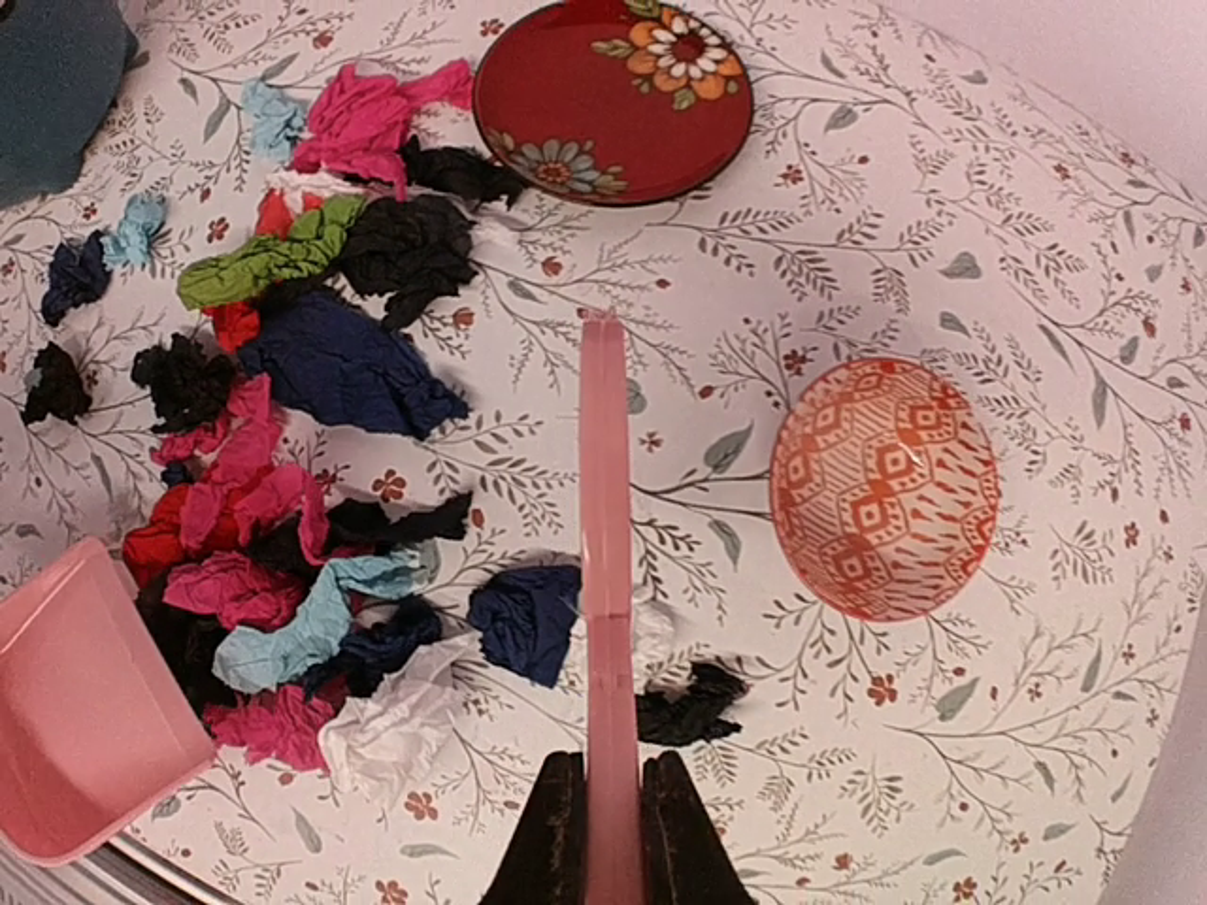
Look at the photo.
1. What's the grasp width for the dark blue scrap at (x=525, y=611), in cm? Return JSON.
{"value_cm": 4.9}
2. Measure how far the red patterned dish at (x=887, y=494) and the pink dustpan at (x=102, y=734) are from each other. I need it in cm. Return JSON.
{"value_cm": 39.8}
